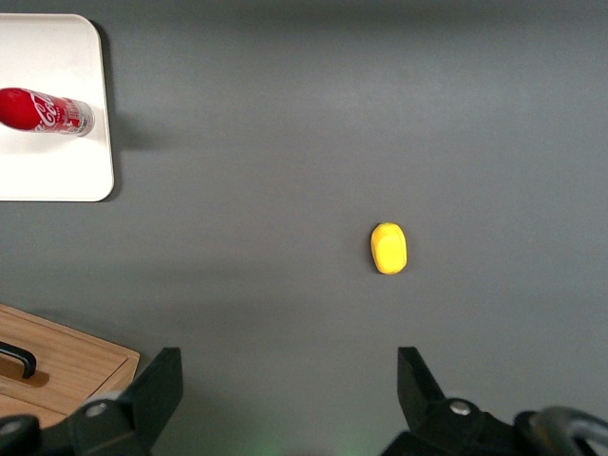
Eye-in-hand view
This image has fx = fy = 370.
Q1. Estimate how far from the lens the spot at [200, 349] is. Tell me briefly.
A1. Around 0.625m.

Q2. Does the gap between the lens and the spot at [269, 351] exceed 1m?
A2. no

Q3. From the spot at [277, 424], how far is the spot at [236, 398]? Tell me briefly.
A3. Close to 0.089m.

Q4. Which one is more in the foreground, the spot at [253, 163] or the spot at [277, 424]? Answer in a sentence.
A4. The nearer one is the spot at [253, 163].

Q5. How far are the spot at [200, 349] and the spot at [269, 351] from each other? Answer in a sentence.
A5. I'd say 0.117m.

Q6. Could you estimate how far the spot at [332, 339] is from the camera? Tell me briefly.
A6. Somewhere near 0.620m.

